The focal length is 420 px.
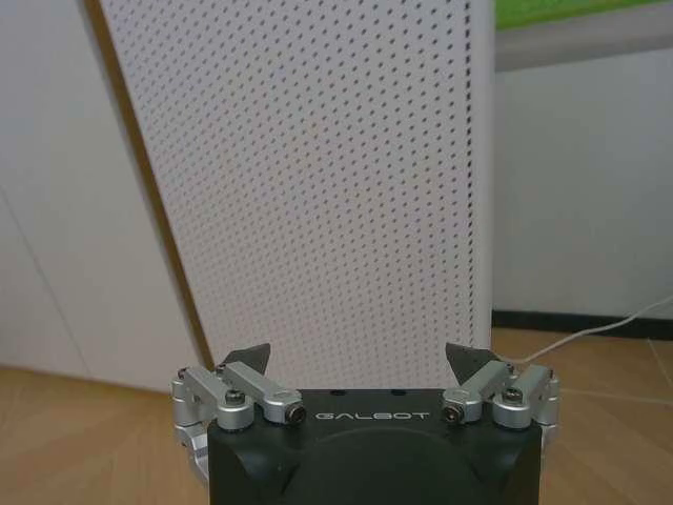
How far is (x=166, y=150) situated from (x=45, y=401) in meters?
0.93

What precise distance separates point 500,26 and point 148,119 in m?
0.72

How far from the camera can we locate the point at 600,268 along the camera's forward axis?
3.345ft

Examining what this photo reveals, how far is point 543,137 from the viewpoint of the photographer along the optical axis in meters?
0.94

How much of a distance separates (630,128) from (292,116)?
2.459 ft

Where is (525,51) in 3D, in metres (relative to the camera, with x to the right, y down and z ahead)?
(0.398, -0.443, 0.874)

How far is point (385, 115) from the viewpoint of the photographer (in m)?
0.54

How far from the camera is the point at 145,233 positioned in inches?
31.27

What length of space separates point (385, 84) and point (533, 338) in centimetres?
87.7

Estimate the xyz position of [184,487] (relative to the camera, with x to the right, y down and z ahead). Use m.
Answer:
(-0.315, 0.470, 0.848)

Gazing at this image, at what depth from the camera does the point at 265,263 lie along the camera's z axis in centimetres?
70.7

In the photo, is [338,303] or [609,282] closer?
[338,303]

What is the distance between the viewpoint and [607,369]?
98.2 cm

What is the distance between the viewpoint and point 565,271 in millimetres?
1053

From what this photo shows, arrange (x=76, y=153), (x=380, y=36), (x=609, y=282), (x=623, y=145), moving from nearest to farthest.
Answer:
(x=380, y=36) < (x=76, y=153) < (x=623, y=145) < (x=609, y=282)

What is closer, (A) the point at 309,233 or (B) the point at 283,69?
(B) the point at 283,69

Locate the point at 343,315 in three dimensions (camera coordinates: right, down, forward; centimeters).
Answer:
(0.9, 9.4, 70.0)

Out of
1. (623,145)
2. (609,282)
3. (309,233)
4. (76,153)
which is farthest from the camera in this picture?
(609,282)

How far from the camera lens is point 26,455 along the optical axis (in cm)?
98.6

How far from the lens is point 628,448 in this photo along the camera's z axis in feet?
2.59

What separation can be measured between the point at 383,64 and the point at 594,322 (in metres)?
0.93

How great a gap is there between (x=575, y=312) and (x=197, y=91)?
1041mm

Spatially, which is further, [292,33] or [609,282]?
[609,282]
